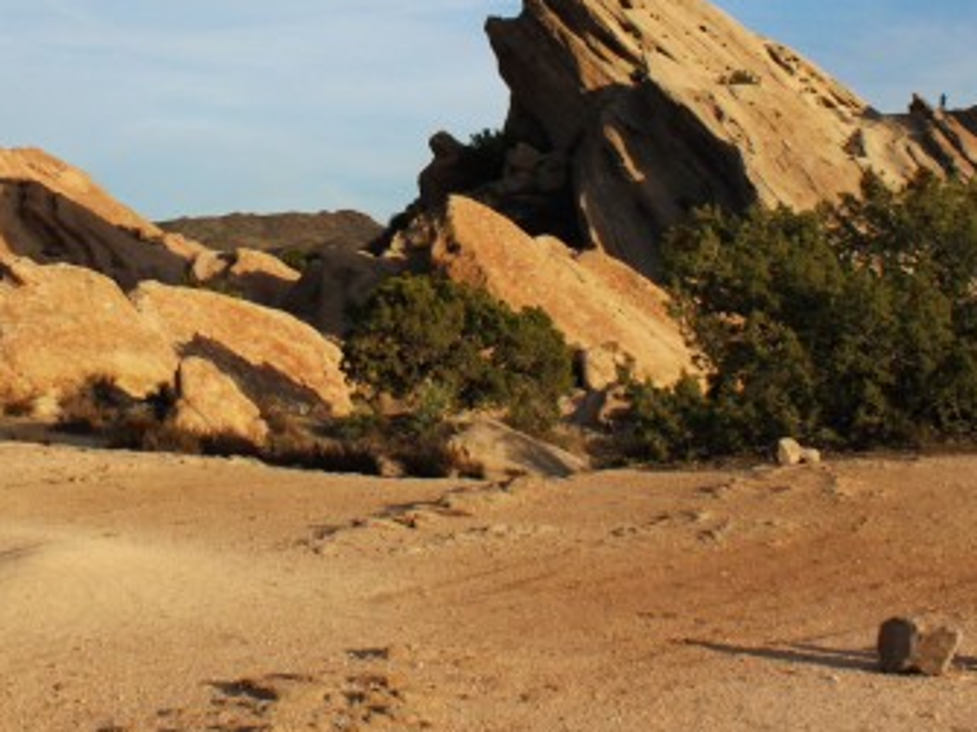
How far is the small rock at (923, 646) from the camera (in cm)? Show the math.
Opposite edges: (875, 646), (959, 646)
Real size ≈ 39.1 cm
Size in pixels = 959 − 875 = 84 px
Focal length ≈ 1710 px
Distance = focal length × real size / size in pixels = 1710 × 39.1 / 84 = 796.0 cm
